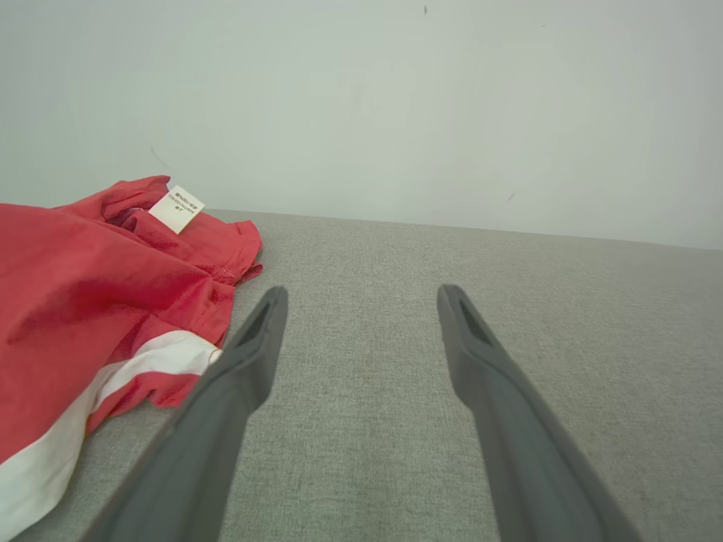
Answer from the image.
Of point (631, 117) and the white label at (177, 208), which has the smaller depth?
Of the two, point (631, 117) and the white label at (177, 208), the one nearest the camera is the white label at (177, 208).
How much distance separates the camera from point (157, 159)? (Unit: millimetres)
From the viewpoint of this photo, point (157, 159) is 629 mm away.
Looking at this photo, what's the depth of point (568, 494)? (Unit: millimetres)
By my estimate, point (568, 494) is 55 mm from the camera.
